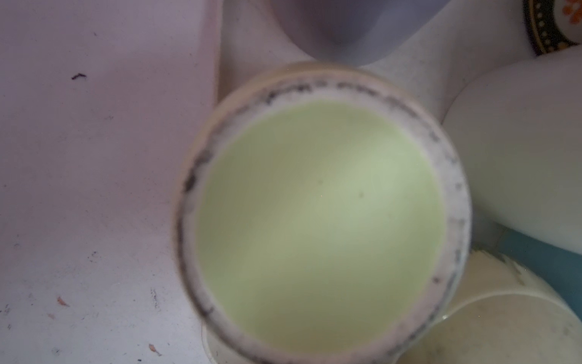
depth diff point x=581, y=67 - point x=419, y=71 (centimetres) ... -5.8
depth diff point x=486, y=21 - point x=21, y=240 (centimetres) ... -3.8
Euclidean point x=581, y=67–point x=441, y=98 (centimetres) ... 6.2
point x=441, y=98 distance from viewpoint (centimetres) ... 13.9
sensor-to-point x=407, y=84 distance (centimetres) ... 13.8
